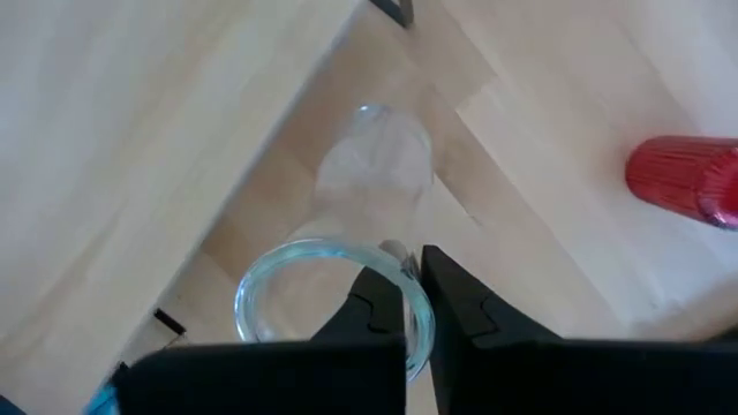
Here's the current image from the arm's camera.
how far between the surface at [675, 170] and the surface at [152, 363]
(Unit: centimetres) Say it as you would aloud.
thirty-four centimetres
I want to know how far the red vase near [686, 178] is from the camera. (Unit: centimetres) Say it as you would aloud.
twenty-six centimetres
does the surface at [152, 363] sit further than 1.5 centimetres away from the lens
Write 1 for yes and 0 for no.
1
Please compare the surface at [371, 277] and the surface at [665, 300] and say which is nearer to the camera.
the surface at [371, 277]
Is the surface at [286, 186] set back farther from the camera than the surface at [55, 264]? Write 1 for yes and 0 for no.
1
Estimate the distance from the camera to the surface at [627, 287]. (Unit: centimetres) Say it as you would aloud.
thirty-four centimetres
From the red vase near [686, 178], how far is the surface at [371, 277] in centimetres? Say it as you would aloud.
twenty-eight centimetres
